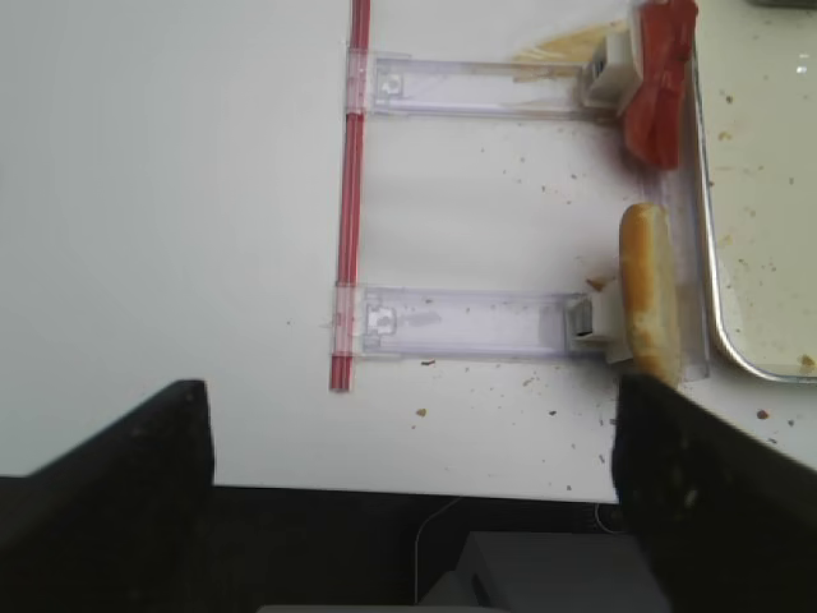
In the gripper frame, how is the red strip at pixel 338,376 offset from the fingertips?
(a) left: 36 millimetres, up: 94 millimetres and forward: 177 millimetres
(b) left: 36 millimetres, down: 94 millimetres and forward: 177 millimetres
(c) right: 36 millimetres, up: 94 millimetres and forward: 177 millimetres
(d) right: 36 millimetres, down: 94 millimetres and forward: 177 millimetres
(b) left: 36 millimetres, down: 94 millimetres and forward: 177 millimetres
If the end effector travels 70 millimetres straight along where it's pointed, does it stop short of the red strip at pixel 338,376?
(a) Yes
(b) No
(a) Yes
